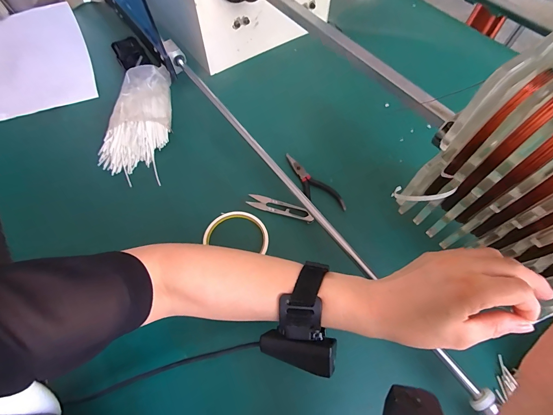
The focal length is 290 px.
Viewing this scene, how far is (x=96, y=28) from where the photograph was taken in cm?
67.2

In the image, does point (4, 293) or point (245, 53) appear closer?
point (4, 293)

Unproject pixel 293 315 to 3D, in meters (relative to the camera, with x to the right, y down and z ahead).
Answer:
(0.014, 0.091, 0.241)

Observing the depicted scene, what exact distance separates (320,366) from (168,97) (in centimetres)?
49.8

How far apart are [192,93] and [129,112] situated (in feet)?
0.432

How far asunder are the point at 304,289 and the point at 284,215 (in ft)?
0.611

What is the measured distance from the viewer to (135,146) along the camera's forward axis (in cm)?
47.0

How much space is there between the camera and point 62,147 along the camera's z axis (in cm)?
48.6

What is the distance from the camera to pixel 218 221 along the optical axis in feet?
1.363

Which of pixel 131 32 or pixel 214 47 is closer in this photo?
pixel 214 47

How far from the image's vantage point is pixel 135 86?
50.2cm

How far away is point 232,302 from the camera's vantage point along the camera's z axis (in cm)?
25.4

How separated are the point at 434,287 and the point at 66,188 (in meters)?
0.513

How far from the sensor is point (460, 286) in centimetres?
20.2

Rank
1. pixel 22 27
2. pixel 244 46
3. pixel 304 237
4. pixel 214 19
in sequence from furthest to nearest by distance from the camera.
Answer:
1. pixel 22 27
2. pixel 244 46
3. pixel 214 19
4. pixel 304 237

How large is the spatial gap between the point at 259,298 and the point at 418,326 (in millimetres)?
126

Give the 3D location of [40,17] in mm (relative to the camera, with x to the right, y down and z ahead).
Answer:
(-558, -450, 684)

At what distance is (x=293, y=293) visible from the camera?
245mm

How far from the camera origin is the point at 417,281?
225mm

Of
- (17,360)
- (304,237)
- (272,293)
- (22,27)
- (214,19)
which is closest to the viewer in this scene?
(17,360)

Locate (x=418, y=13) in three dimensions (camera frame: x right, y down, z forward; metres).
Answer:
(0.355, -0.486, 0.722)

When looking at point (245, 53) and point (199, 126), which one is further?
point (245, 53)

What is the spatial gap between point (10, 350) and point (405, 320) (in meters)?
0.263
